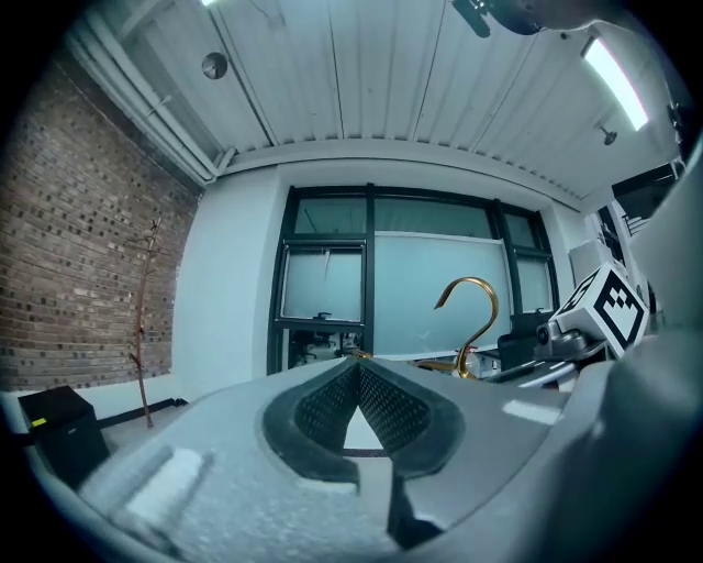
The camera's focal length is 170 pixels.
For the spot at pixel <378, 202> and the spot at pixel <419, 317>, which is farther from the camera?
the spot at pixel <378, 202>

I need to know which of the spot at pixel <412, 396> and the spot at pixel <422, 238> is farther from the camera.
the spot at pixel <422, 238>

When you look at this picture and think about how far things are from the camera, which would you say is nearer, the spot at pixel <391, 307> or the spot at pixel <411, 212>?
the spot at pixel <391, 307>

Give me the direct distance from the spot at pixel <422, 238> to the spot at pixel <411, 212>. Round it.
0.4 metres

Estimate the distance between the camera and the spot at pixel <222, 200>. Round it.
1.4 metres

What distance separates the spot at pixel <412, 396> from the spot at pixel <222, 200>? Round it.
2.2 metres

